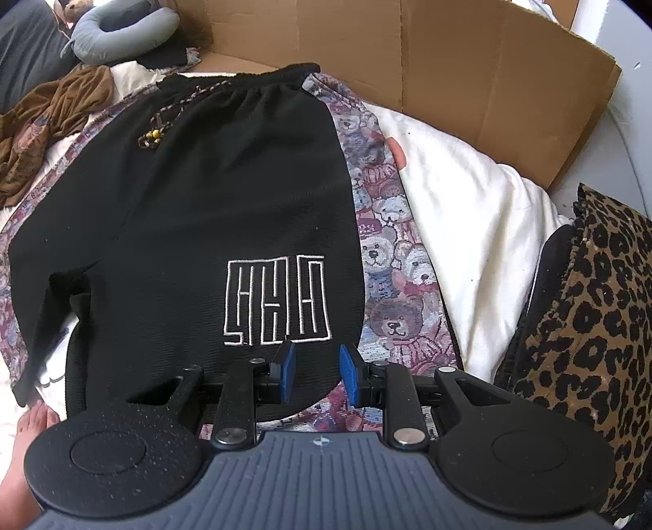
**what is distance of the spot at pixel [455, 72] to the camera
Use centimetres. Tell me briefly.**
The range from the camera to the spot at pixel [455, 72] is 25.8 cm.

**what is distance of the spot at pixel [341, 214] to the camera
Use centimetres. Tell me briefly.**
The range from the camera to the spot at pixel [341, 214] is 27.3 cm.

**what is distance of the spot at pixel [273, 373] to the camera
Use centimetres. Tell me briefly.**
The range from the camera to the spot at pixel [273, 373] is 9.2 cm.

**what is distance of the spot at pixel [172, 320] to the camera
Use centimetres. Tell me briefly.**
The range from the camera to the spot at pixel [172, 320] is 22.4 cm.

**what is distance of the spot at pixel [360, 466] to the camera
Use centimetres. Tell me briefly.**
The range from the camera to the spot at pixel [360, 466] is 4.8 cm.

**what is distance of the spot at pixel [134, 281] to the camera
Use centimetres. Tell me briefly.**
The range from the camera to the spot at pixel [134, 281] is 24.0 cm.

